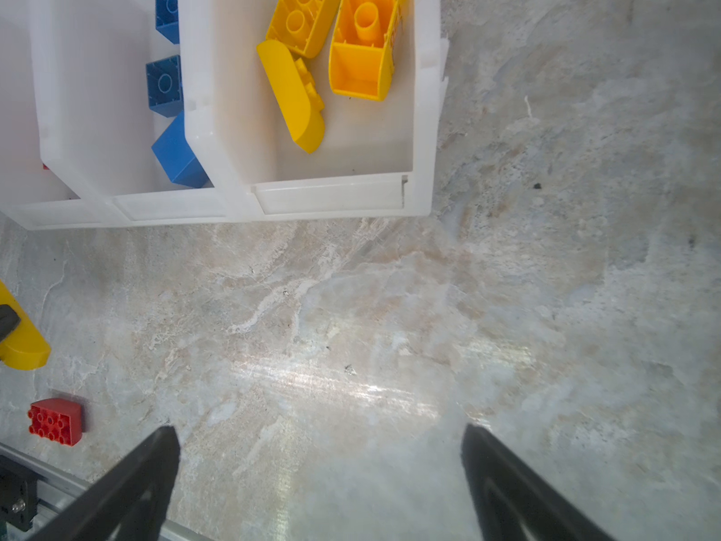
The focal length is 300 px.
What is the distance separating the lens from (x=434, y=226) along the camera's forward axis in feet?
0.694

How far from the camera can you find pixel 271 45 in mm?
184

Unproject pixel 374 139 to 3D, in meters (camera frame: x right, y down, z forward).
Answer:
(0.008, -0.085, 0.212)

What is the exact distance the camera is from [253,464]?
25.5cm

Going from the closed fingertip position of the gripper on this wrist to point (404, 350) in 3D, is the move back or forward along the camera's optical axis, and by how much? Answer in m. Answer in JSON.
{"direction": "forward", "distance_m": 0.129}

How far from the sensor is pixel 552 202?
19.8 cm

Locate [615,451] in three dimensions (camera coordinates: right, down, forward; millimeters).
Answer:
(150, 101, 203)

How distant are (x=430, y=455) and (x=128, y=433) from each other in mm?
292

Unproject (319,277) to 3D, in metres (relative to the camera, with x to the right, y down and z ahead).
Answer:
(-0.033, 0.005, 0.230)

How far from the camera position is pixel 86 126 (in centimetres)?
19.0

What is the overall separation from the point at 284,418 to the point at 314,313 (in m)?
0.088

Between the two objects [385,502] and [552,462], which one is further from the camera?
[385,502]

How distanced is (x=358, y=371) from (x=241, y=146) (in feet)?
0.544

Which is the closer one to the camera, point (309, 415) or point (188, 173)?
point (188, 173)

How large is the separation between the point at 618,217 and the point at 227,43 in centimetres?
23.8

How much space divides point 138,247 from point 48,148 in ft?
0.338

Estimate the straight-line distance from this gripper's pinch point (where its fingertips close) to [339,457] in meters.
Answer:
0.169

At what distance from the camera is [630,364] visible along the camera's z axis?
19.8 centimetres

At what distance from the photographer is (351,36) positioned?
0.579 feet

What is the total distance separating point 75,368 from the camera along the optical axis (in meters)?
0.291

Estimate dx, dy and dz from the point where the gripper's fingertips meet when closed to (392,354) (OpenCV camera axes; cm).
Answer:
(3.5, 0.7, 13.1)

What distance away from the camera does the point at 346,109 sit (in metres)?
0.213

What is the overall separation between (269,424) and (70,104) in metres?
0.263

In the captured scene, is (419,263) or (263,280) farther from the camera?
(263,280)

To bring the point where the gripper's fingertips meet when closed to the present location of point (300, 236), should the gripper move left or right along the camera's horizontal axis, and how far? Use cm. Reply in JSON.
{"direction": "left", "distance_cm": 3.4}
